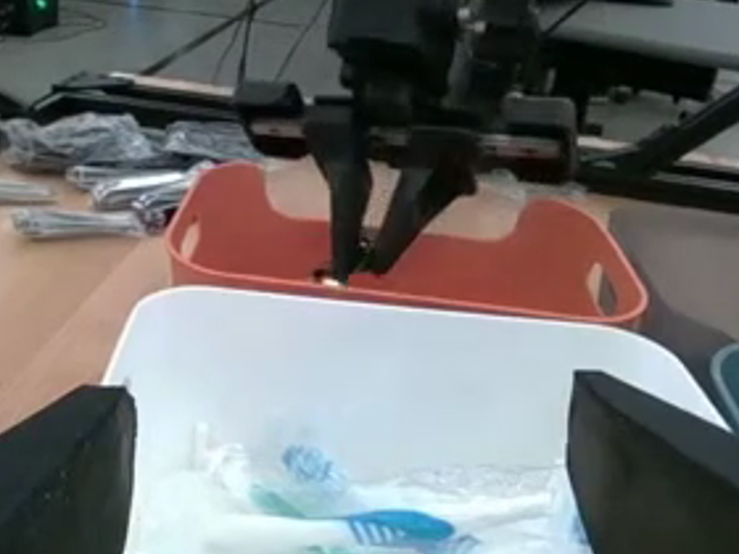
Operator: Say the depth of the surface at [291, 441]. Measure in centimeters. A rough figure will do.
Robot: 35
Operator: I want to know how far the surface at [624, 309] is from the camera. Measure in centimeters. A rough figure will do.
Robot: 38
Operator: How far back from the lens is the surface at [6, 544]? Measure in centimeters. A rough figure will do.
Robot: 6
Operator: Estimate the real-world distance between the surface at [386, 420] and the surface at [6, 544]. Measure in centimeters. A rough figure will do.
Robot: 29
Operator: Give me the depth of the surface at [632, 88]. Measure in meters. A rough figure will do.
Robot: 1.12
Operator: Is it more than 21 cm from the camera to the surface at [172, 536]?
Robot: yes
